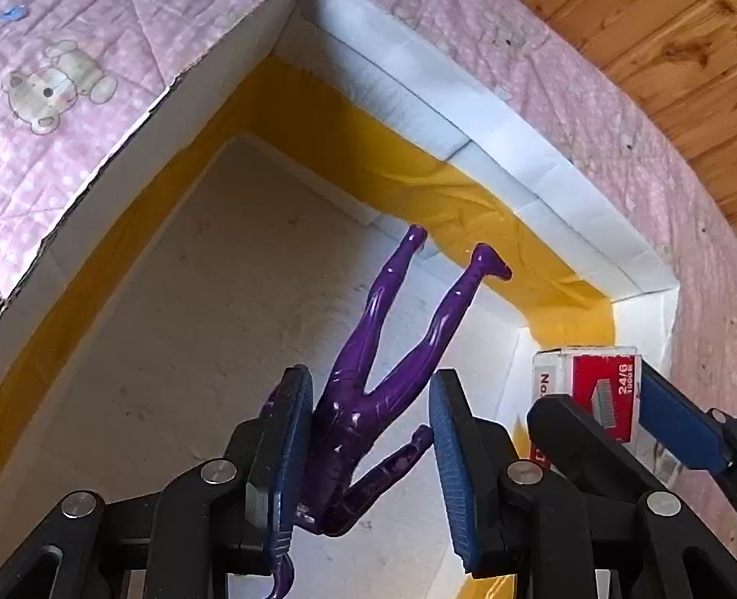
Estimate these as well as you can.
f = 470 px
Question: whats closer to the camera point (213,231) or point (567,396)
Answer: That's point (567,396).

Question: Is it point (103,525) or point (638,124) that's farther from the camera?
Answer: That's point (638,124).

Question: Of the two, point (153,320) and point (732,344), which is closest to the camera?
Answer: Point (153,320) sits closer.

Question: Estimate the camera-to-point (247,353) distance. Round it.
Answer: About 0.22 m from the camera.

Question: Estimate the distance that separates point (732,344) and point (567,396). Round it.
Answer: 0.54 m

